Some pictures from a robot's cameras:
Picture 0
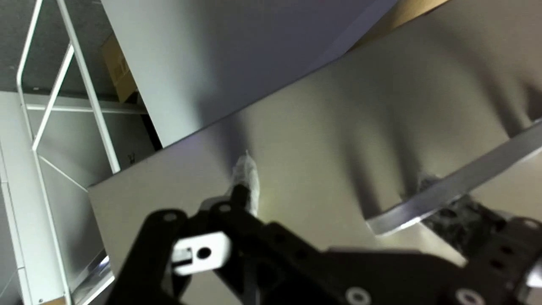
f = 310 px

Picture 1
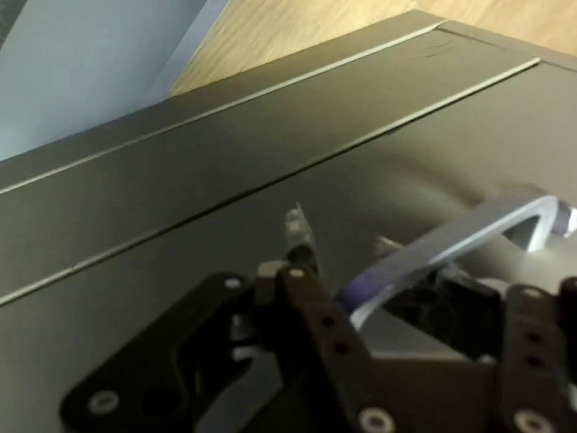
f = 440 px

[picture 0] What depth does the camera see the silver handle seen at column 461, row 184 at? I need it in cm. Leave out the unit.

14

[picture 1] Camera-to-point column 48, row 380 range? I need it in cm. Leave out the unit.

15

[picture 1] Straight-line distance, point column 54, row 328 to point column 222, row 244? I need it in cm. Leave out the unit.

8

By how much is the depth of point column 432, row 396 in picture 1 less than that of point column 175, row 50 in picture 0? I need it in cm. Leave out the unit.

62

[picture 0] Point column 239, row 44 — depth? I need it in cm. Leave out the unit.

58

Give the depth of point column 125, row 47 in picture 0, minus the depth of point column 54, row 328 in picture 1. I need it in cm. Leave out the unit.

68

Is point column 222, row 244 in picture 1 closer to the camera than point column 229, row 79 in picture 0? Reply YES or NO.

YES

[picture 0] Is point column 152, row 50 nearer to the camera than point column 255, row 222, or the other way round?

point column 255, row 222

